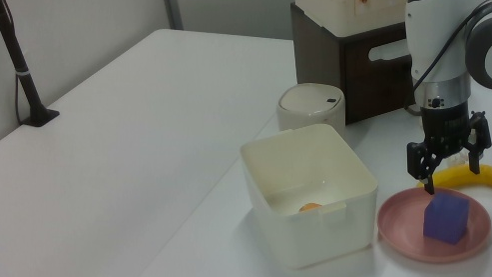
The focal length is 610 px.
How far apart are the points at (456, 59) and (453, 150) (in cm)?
17.4
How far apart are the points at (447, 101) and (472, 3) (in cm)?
14.5
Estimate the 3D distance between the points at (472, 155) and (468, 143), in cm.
4.6
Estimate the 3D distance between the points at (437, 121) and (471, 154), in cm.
13.3
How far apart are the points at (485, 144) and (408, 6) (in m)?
0.292
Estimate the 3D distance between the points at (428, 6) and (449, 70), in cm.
10.2
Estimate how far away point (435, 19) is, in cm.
85.0
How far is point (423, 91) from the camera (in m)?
0.925
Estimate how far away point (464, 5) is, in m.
0.857
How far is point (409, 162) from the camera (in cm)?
101.0
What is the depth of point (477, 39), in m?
0.794
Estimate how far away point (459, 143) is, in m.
0.997
